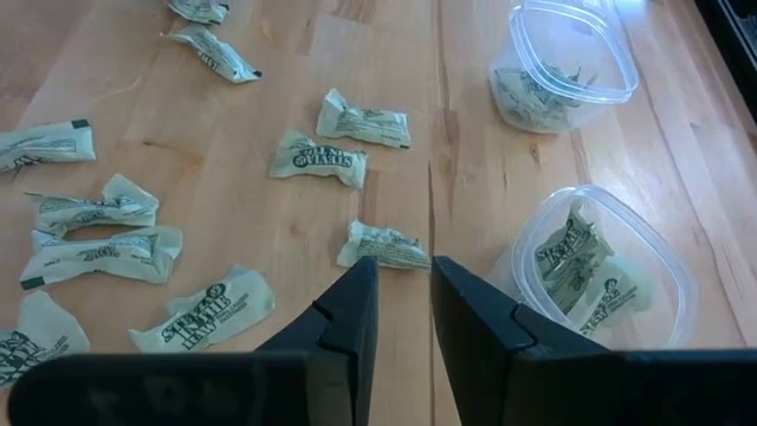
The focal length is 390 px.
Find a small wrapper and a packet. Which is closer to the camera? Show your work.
Small wrapper: at (376, 126), depth ≈ 24.2 cm
Packet: at (214, 314), depth ≈ 17.2 cm
Compare the depths: 17.2 < 24.2
Closer to the camera: packet
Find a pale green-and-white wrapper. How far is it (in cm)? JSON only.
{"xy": [137, 253], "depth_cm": 17.0}
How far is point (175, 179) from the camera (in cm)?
19.9
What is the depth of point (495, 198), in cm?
25.3
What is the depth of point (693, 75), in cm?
39.7
